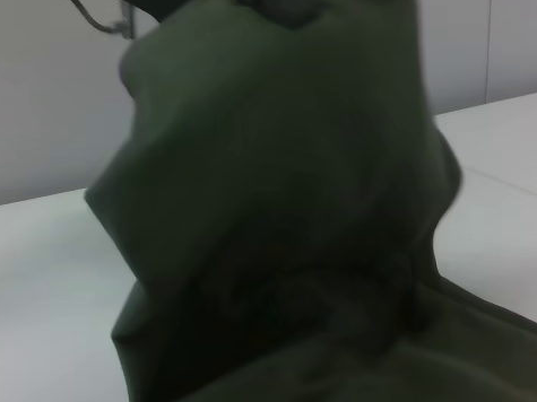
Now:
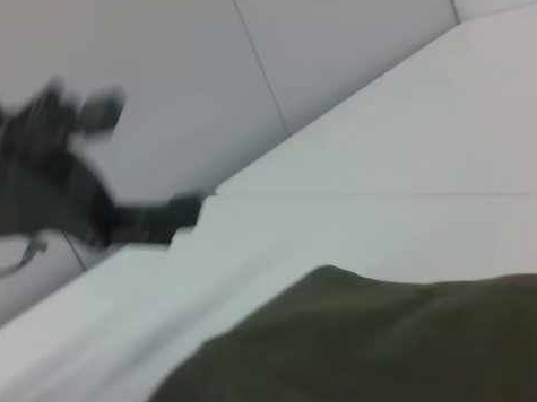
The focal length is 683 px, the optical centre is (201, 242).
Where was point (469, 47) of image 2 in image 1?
out of view
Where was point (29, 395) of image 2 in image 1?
[108, 274]
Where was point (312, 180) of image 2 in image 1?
[503, 163]
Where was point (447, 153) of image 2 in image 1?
out of view
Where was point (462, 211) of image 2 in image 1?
out of view
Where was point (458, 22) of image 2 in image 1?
out of view
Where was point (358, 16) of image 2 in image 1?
out of view
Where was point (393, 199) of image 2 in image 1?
out of view
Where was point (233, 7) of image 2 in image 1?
out of view
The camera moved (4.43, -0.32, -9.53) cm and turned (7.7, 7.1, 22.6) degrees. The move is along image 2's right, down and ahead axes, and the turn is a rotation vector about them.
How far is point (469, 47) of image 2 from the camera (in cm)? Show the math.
Match in image 1: out of view, so can't triangulate
Depth ~ 101.6 cm
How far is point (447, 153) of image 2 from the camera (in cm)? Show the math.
Match in image 1: out of view, so can't triangulate
Depth ~ 68.1 cm
